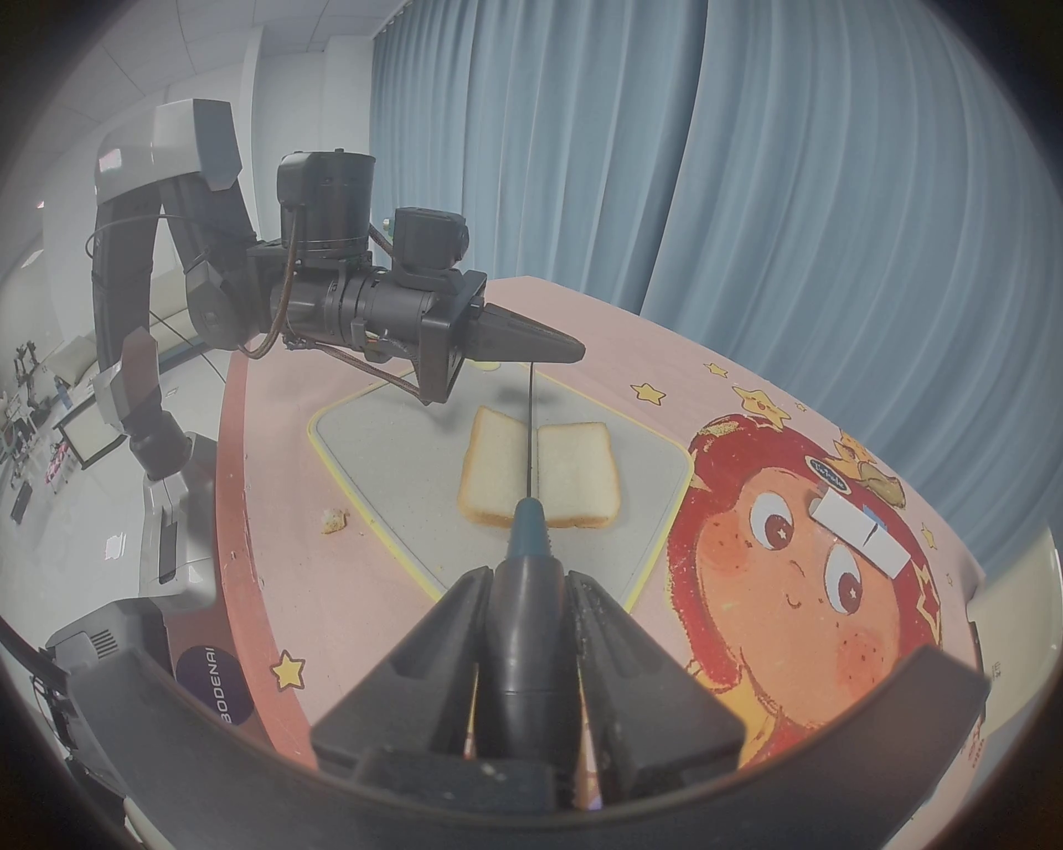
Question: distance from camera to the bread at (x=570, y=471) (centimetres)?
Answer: 17.7 centimetres

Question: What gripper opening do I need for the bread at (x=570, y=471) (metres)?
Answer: 0.052 metres

